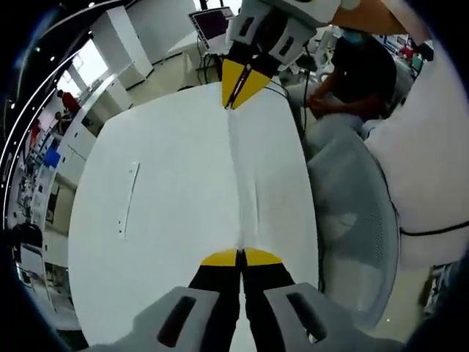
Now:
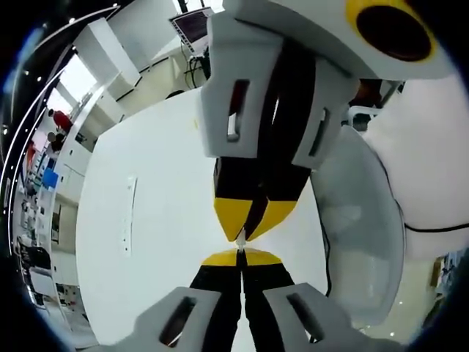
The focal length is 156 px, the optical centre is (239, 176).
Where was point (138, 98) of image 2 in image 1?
[149, 90]
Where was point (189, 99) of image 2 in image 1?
[200, 92]
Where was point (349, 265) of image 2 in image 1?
[341, 272]
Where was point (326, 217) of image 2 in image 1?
[323, 224]
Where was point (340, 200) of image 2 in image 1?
[338, 207]
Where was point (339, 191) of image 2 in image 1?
[338, 197]
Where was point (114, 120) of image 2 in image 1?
[122, 108]
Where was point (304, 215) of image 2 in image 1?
[302, 218]
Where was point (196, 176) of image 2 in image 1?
[199, 168]
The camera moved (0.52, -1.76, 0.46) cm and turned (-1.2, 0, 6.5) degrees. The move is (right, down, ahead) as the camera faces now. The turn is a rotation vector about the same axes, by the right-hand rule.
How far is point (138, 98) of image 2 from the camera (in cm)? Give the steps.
In image 1: (149, 90)
Lens distortion: too large to triangulate
Depth: about 242.5 cm
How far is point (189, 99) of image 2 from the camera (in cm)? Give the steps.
In image 1: (200, 92)
Lens distortion: too large to triangulate
Depth: about 62.6 cm
